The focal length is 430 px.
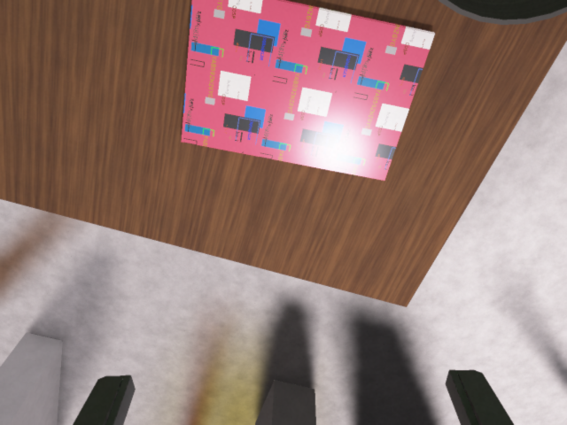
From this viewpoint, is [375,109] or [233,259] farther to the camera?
[233,259]

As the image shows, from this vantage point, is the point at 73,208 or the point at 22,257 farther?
the point at 22,257

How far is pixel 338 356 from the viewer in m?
1.803

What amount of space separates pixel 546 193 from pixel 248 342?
1.233 metres

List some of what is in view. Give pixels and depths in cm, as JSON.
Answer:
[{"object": "book", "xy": [300, 83], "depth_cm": 34.7}]

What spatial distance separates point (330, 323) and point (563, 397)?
112.6 cm

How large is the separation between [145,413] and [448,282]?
1514mm

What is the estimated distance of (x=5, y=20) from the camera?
13.34 inches

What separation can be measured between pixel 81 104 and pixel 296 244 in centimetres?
23.6

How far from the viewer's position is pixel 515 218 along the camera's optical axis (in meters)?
1.449

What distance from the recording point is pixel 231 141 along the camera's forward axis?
373 mm

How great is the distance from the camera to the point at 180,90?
0.362 meters

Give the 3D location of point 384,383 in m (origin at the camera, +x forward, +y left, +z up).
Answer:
(1.878, -0.442, -0.754)

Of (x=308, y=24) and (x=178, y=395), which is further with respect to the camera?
(x=178, y=395)

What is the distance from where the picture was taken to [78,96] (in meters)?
0.367

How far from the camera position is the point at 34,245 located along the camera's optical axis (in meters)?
1.570

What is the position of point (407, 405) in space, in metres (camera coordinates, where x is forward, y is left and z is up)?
(1.943, -0.562, -0.877)

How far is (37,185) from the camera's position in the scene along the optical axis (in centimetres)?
41.1
